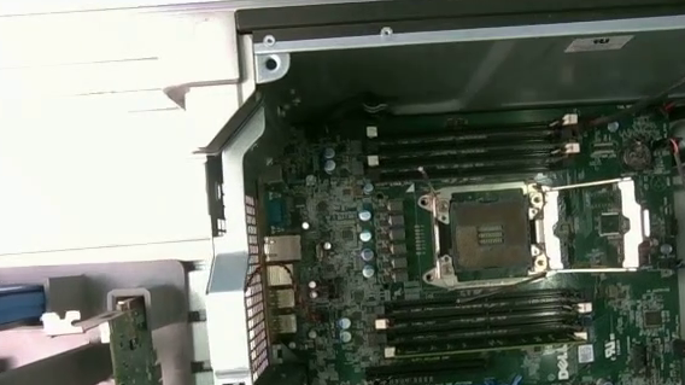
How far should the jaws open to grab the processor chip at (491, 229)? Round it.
6cm

